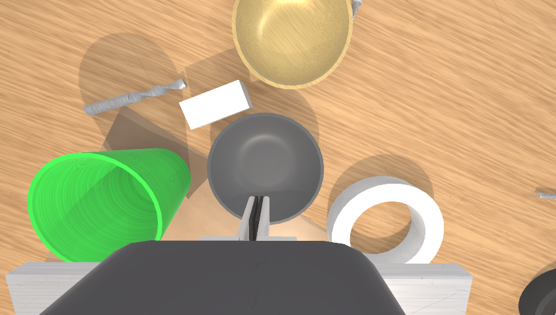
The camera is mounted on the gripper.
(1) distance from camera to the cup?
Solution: 0.197 meters.
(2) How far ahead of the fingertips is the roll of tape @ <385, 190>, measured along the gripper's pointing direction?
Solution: 0.086 meters.
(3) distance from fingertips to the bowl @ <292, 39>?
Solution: 0.158 meters.
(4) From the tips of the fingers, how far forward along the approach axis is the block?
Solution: 0.076 meters.
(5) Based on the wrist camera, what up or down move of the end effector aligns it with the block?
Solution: 0.060 meters up.
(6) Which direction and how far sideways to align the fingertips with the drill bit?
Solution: 0.126 meters to the left.
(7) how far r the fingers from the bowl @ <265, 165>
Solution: 0.105 meters.
